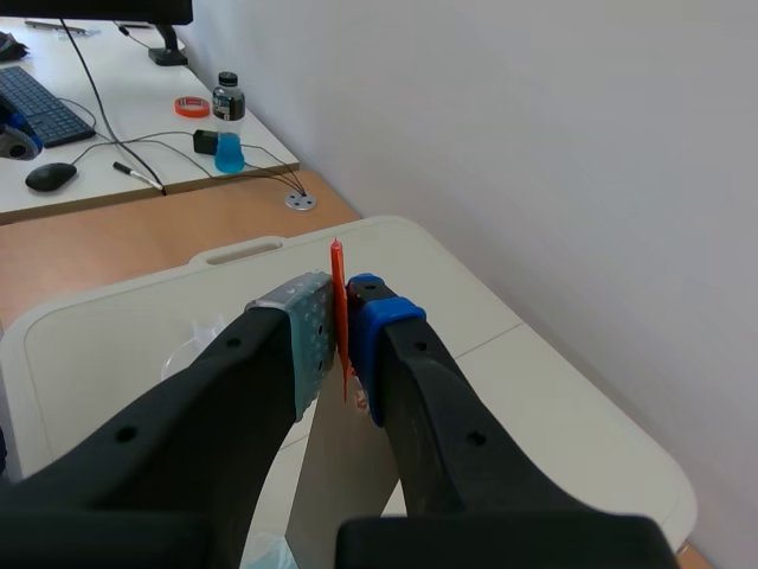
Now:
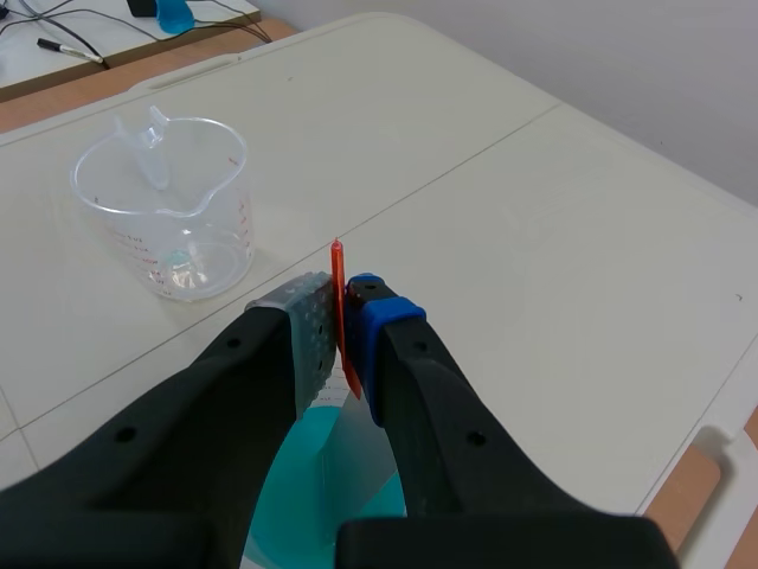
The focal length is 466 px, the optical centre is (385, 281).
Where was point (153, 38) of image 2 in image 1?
[207, 174]
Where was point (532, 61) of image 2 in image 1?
[511, 266]
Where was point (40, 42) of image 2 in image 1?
[116, 164]
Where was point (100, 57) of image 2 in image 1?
[161, 185]
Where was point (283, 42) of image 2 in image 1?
[317, 234]
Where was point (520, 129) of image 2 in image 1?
[487, 343]
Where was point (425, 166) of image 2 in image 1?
hidden
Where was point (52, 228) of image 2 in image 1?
[120, 380]
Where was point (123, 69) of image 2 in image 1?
[178, 197]
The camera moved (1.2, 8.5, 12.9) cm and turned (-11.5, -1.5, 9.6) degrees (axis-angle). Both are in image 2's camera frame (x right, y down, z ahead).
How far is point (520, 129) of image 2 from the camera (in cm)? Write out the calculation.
In image 1: (487, 343)
Lens distortion: small
Corrected for the turn = (487, 343) rotated by (11.5, 1.5, -9.6) degrees = (501, 231)
Disparity in y = 231 − 129 = 102 px
Pixels from centre = 231 − 281 = -50 px
Depth = (focal length × move down − pixels from centre × move ahead) / disparity = (466 × 8.5 − (-50) × 12.9) / 102 = (3961 − (-645)) / 102 = 4606 / 102 = 45.2 cm
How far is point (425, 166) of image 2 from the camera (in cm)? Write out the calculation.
In image 1: hidden, so can't triangulate
Depth by eye ≈ 41.2 cm
